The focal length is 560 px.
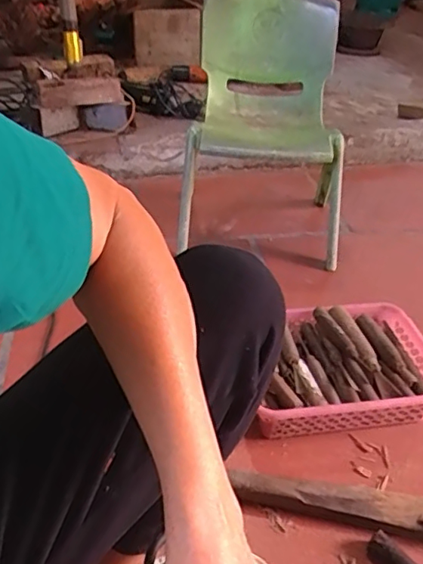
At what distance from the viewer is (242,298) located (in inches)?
16.46

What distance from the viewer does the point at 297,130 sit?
1.231 m

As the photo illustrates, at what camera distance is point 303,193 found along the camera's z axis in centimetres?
153.4

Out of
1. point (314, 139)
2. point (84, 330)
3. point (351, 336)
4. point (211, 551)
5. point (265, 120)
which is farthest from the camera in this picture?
point (265, 120)

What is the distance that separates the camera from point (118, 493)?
0.404 m

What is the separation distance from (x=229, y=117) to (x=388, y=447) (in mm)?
773

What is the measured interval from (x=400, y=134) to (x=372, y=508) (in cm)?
126.9

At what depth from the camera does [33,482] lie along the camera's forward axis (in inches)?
16.09

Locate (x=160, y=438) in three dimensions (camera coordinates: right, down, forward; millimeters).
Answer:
(-29, 90, 318)

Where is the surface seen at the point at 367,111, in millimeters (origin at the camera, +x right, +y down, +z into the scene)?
(540, -590, 1933)

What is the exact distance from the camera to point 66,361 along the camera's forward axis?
1.374 ft

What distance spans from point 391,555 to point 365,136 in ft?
4.184

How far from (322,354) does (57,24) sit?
5.966ft

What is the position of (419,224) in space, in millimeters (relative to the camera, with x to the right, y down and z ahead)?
(525, -146, 1402)

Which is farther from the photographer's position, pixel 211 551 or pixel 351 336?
pixel 351 336

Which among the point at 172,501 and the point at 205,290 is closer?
the point at 172,501

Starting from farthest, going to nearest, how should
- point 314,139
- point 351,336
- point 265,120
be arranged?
point 265,120 > point 314,139 > point 351,336

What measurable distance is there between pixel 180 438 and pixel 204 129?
91.1 centimetres

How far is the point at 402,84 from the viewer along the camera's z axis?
7.352 feet

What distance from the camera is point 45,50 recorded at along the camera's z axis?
84.60 inches

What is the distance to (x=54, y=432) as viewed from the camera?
1.357ft

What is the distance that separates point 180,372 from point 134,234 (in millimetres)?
96

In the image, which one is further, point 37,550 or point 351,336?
point 351,336
